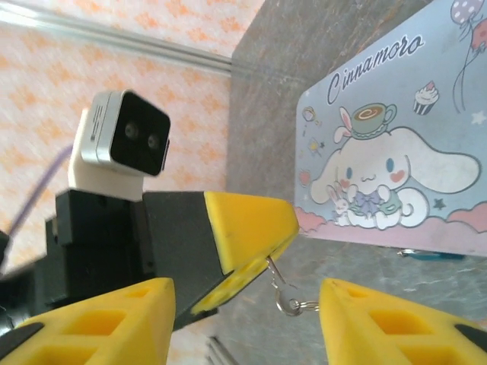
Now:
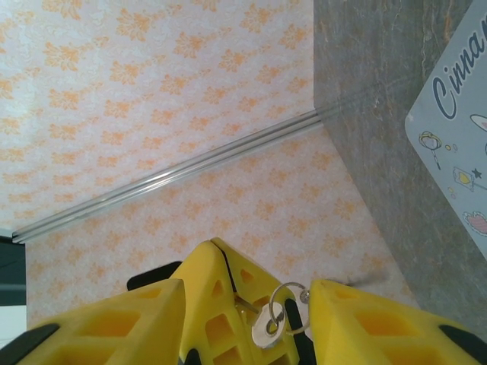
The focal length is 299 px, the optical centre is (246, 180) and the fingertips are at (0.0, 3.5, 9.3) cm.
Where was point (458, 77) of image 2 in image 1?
[348, 79]
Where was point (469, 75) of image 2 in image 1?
[354, 81]
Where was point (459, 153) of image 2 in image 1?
[320, 129]
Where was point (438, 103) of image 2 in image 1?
[329, 90]
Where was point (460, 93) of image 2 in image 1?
[343, 90]
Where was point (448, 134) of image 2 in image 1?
[322, 114]
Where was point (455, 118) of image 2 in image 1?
[332, 104]
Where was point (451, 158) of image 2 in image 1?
[314, 130]
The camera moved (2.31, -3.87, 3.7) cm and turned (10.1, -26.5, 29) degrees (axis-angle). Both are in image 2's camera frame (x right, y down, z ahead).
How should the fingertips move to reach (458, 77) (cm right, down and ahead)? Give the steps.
Same point in image 1: (348, 79)
Lens distortion: small
Corrected for the turn = (348, 79) rotated by (-10.1, 26.5, -29) degrees = (454, 34)
Disparity in y = 34 - 77 = -43 px
Pixels from centre = 34 - 180 = -146 px
Depth = (focal length * move down - pixels from centre * move ahead) / disparity = (299 * (-3.87) - (-146) * 3.7) / (-43) = (-1157.13 - (-540.2)) / (-43) = -616.93 / (-43) = 14.3 cm
Right of the camera: about 10.3 cm
Down from the camera: about -5.0 cm
Offset = (right, down, depth) - fingertips = (10.3, -5.0, 14.3) - (0.0, 3.5, 9.3) = (10.3, -8.5, 5.0) cm
If I closed now, would that point be between the fingertips? no
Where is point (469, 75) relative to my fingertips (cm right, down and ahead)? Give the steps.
Same point in image 1: (354, 81)
Lens distortion: small
Corrected for the turn = (354, 81) rotated by (-10.1, 26.5, -29) degrees = (463, 30)
Disparity in y = 30 - 75 = -45 px
Pixels from centre = 30 - 180 = -150 px
Depth = (focal length * move down - pixels from centre * move ahead) / disparity = (299 * (-3.87) - (-150) * 3.7) / (-45) = (-1157.13 - (-555)) / (-45) = -602.13 / (-45) = 13.4 cm
Right of the camera: about 10.2 cm
Down from the camera: about -4.7 cm
Offset = (right, down, depth) - fingertips = (10.2, -4.7, 13.4) - (0.0, 3.5, 9.3) = (10.2, -8.2, 4.1) cm
If I closed now, would that point be between the fingertips? no
